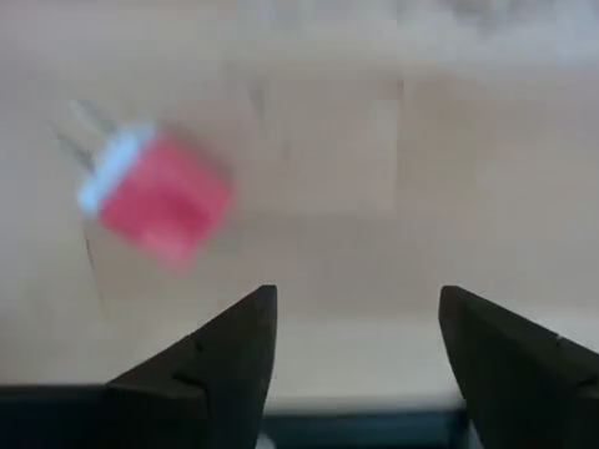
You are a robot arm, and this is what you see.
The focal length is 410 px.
- the surface at [230, 314] distance from viewpoint (meters): 0.09
- distance the surface at [528, 338] to the surface at [489, 126] (meters): 0.08
- measured depth of the surface at [330, 388] (meters): 0.17
- farthest of the surface at [493, 383] and the surface at [121, 87]: surface at [121, 87]
- the surface at [528, 338] depth value (meters): 0.07
- distance from camera to the surface at [115, 198] (meters): 0.11
